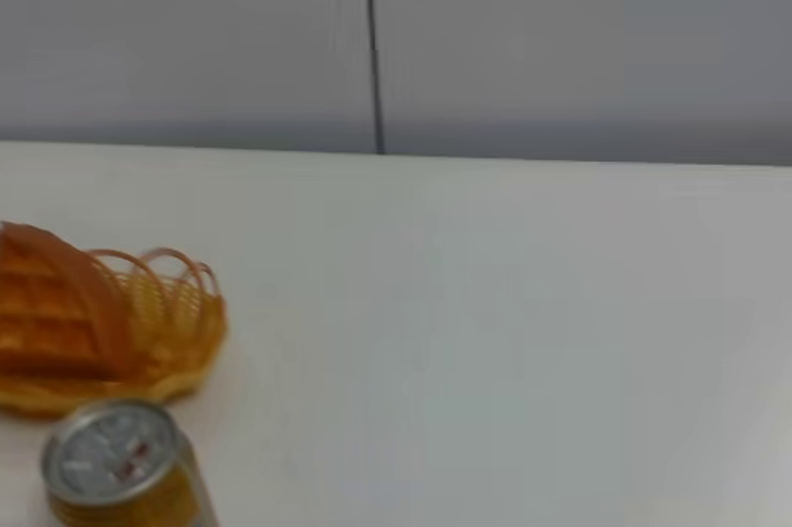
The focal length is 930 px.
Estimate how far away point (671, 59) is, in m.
0.663
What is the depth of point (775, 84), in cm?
67.2
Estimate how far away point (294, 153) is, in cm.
70.6
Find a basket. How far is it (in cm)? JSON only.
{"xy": [184, 319], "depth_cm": 55.1}
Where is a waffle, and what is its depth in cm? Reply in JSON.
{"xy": [50, 303], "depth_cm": 51.1}
